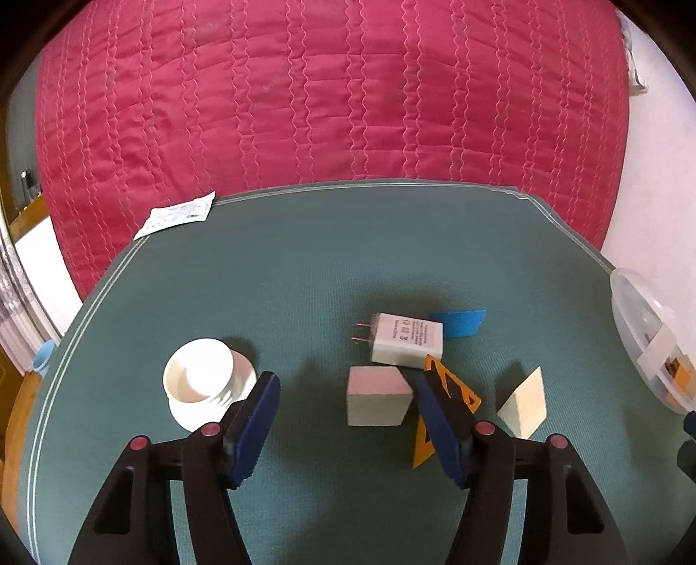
(1) Need the farther of the surface at (360,361) and the surface at (169,192) from the camera.
Solution: the surface at (169,192)
(2) distance from the surface at (438,126) to the surface at (169,192) (cm)?
Solution: approx. 53.5 cm
(3) What's the as-the-crow-flies distance from the surface at (360,361) to the surface at (353,408) (cm)?
Solution: approx. 5.0 cm
(4) What distance separates the surface at (353,408) from the camera (cm)?
Solution: approx. 12.5 cm
(5) How far is the surface at (278,290) from me, looking through this camera (cm)?
Solution: approx. 22.8 cm
(6) Would you say the surface at (192,273) sits under 10 cm away from the camera? True or false?
Solution: false
(7) Can you tell how far the surface at (438,126) is from the camera (cm)?
Solution: approx. 40.4 cm
(8) Give me the depth of the surface at (190,390). Report lengths in cm.
Solution: approx. 13.6 cm
